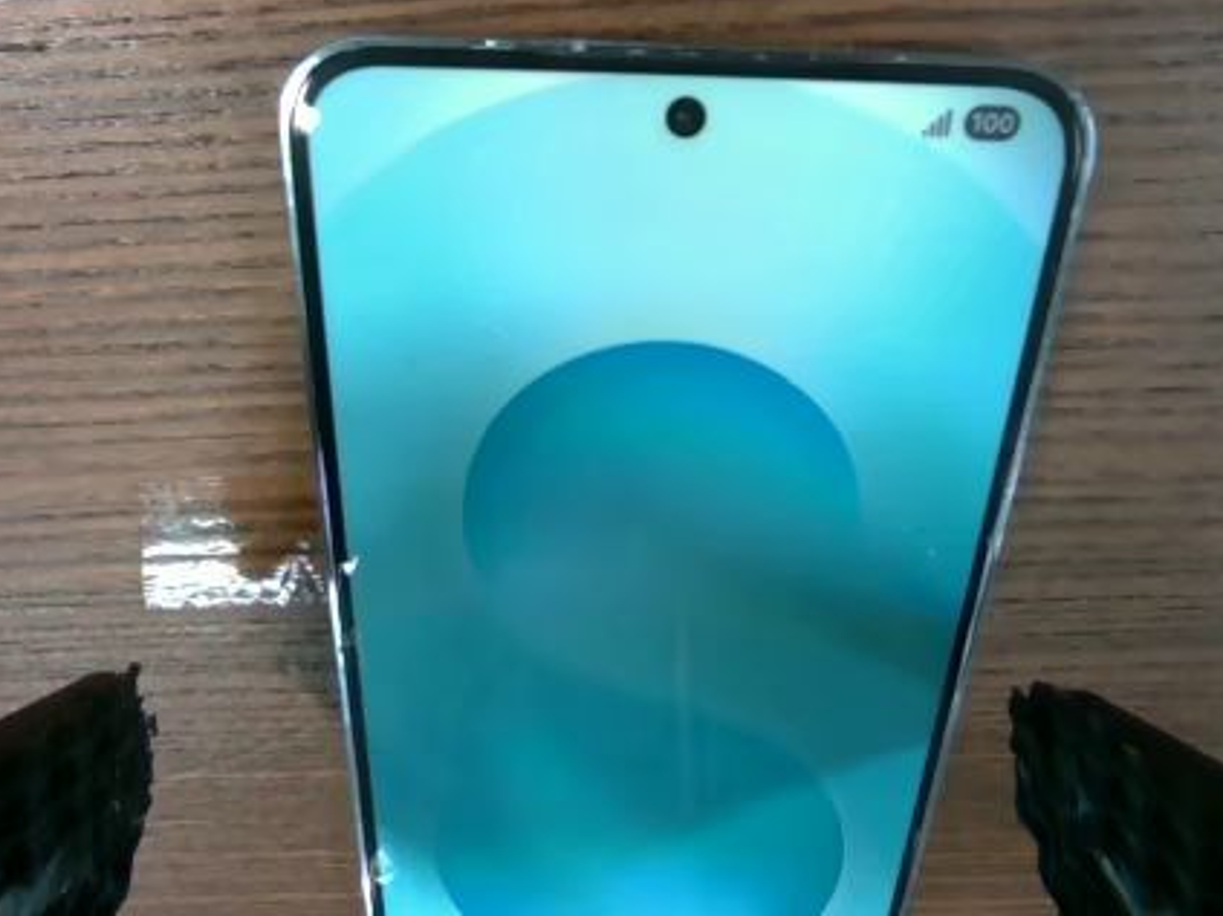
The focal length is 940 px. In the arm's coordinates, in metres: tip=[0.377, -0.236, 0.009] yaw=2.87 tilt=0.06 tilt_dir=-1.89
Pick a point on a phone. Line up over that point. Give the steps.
Phone: pixel (680, 264)
Going straight down, the gripper lands at: (595, 664)
Error right in the image: about 0.008 m
Error up in the image: about 0.046 m
Image right, in the arm's axes = (cos(yaw), sin(yaw)) = (cos(2.87), sin(2.87)) = (-0.963, 0.268)
Image up, in the arm's axes = (-sin(yaw), cos(yaw)) = (-0.268, -0.963)
Move = error right * image right + error up * image up = 0.008 * (-0.963, 0.268) + 0.046 * (-0.268, -0.963) = (-0.020, -0.042) m
Target = tip + move = (0.377, -0.236) + (-0.020, -0.042) = (0.357, -0.278) m
Length of the move = sqrt((-0.020)^2 + (-0.042)^2) = 0.047 m
Lined up to begin with (within 0.02 m)? 0.047 >= 0.02, so no
